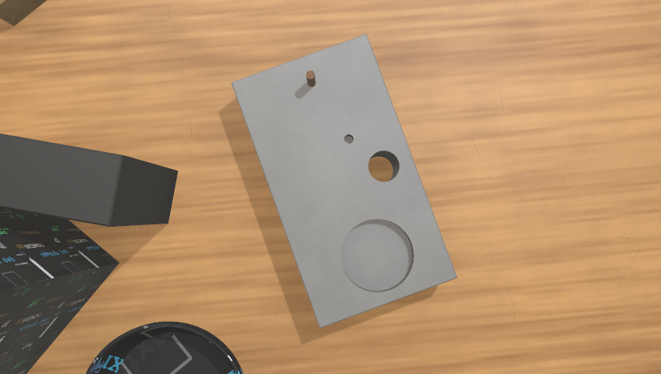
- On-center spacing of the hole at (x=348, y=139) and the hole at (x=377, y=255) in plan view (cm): 6.3
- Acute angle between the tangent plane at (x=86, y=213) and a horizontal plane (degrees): 0
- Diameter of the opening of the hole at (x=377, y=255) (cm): 3.9
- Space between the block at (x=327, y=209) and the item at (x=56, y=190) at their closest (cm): 4.9
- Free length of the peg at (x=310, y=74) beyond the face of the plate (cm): 1.9
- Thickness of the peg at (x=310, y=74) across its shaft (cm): 0.4
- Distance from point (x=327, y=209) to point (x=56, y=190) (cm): 13.1
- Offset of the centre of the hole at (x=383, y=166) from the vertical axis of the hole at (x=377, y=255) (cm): 4.7
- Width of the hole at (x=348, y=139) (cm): 0.5
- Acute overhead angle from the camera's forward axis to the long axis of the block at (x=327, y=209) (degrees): 22
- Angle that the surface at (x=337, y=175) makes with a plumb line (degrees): 90
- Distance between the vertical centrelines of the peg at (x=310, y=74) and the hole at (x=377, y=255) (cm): 9.8
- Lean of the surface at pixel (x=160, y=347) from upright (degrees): 90
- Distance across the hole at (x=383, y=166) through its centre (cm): 1.7
